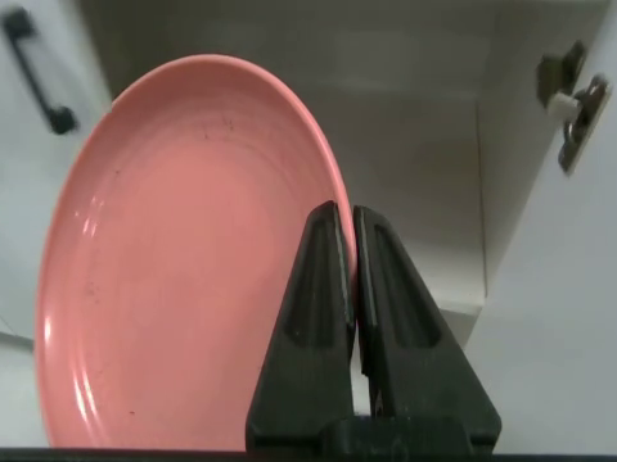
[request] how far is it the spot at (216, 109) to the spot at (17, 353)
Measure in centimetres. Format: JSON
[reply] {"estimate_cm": 77.1}
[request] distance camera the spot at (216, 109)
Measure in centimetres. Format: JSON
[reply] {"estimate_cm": 16.3}
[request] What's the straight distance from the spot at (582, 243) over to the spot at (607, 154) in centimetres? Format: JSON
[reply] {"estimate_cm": 4.9}
